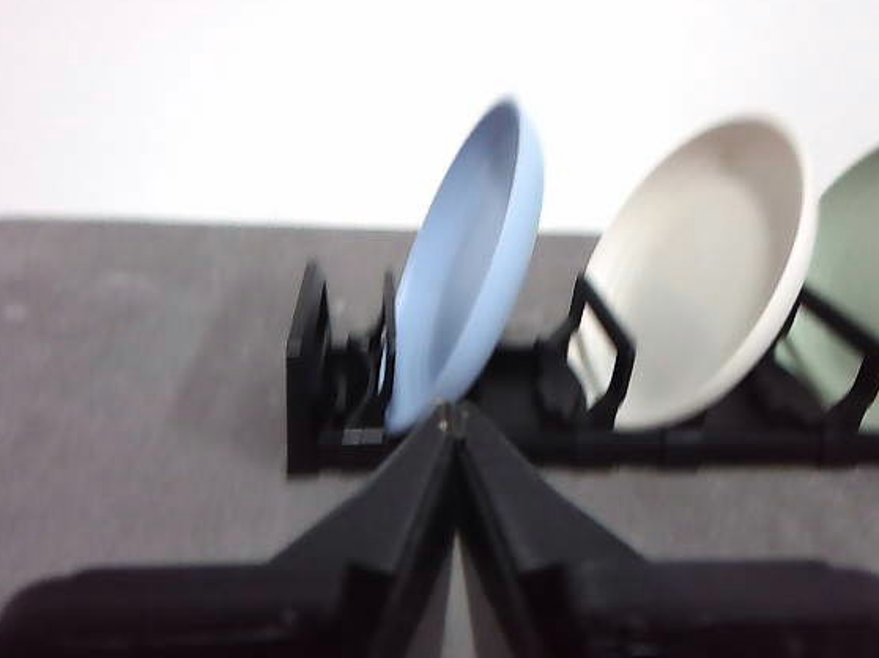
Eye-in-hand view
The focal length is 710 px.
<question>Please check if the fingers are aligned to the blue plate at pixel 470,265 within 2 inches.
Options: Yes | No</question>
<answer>No</answer>
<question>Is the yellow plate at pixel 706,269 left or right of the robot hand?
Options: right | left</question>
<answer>right</answer>
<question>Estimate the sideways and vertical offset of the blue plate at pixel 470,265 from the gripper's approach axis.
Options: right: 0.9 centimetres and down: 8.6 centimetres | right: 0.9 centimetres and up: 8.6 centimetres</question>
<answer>right: 0.9 centimetres and down: 8.6 centimetres</answer>
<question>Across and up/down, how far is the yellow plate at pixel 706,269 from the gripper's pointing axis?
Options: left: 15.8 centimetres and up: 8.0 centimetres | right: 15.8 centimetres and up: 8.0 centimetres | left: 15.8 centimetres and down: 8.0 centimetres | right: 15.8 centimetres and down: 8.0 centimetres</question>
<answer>right: 15.8 centimetres and down: 8.0 centimetres</answer>
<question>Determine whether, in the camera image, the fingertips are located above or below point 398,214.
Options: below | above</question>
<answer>below</answer>
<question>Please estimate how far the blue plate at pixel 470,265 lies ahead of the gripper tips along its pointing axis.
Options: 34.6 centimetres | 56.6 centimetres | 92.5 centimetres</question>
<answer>34.6 centimetres</answer>
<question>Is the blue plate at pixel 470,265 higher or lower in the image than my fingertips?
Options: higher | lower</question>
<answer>higher</answer>
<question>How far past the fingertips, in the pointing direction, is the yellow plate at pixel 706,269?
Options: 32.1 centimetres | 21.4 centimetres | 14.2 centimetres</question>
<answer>32.1 centimetres</answer>
